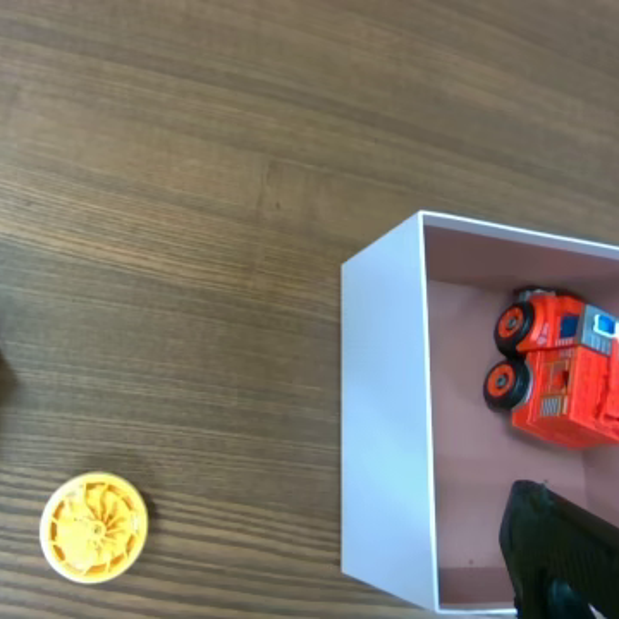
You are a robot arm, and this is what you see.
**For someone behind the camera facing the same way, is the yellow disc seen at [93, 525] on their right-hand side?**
no

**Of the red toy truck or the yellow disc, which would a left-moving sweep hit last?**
the yellow disc

